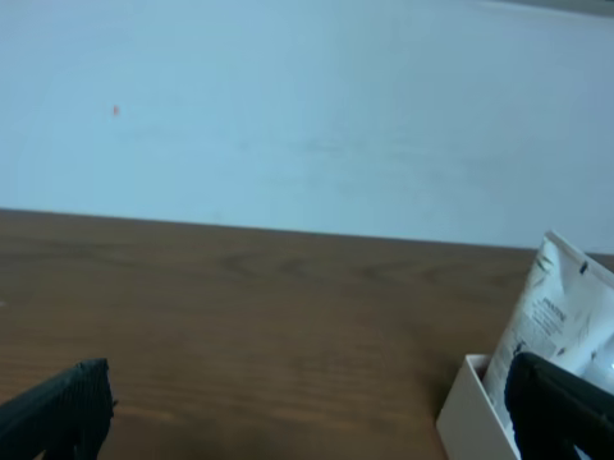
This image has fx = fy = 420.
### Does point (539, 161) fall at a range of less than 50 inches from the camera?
Yes.

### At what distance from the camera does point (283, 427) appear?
From the viewpoint of this photo, point (283, 427) is 14.3 inches away.

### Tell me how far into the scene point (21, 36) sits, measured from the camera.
Relative to the camera, point (21, 36) sits at a depth of 19.7 inches.

